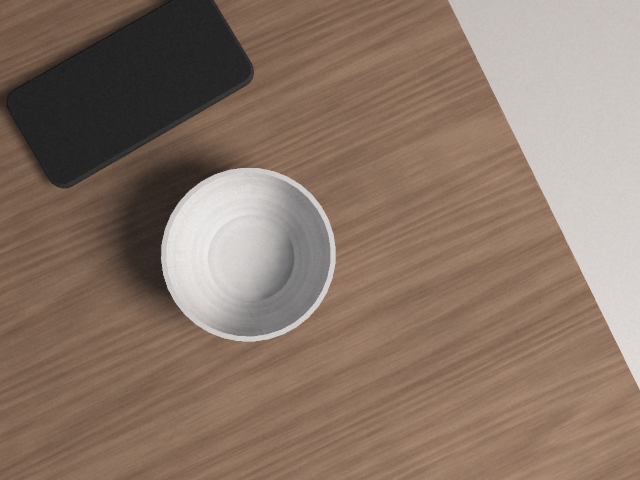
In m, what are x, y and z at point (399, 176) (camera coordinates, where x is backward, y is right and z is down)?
(-0.616, 0.051, -0.041)

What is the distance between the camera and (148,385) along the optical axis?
23.61 inches

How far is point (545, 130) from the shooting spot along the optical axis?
158.7cm

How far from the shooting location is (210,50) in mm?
611

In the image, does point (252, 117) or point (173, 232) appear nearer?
point (173, 232)

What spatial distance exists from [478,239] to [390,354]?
0.093 meters

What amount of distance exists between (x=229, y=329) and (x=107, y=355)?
86mm

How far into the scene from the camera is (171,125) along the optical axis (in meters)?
0.607

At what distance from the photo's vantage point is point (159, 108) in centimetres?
60.6

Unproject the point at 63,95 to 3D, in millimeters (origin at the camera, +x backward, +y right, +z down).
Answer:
(-605, -163, -92)

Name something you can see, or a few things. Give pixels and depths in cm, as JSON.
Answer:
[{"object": "bowl", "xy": [248, 254], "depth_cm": 60.4}]

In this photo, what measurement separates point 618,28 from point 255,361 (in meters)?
1.220

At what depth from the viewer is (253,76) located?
0.618 m

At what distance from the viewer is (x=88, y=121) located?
1.982ft

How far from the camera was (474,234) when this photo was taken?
0.614 metres

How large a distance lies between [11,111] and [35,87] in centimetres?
2.1
